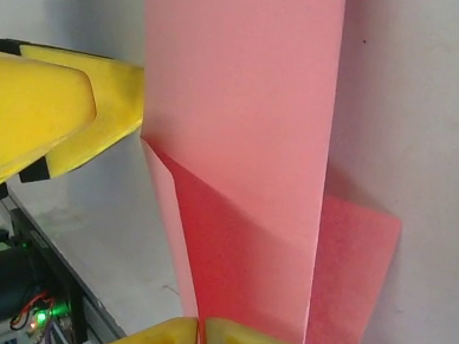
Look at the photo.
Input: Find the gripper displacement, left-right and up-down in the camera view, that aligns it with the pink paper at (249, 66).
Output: Right: 1.4 cm and up: 4.1 cm
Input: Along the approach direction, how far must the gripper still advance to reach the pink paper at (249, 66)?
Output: 5.9 cm
